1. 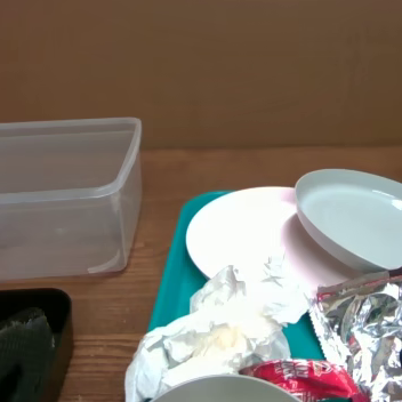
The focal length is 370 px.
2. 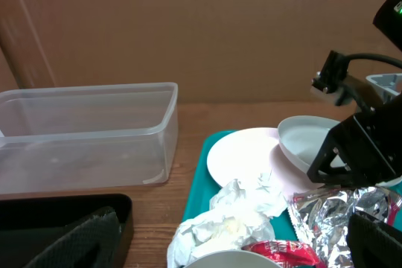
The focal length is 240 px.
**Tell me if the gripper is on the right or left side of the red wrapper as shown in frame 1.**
left

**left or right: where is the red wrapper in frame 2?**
right

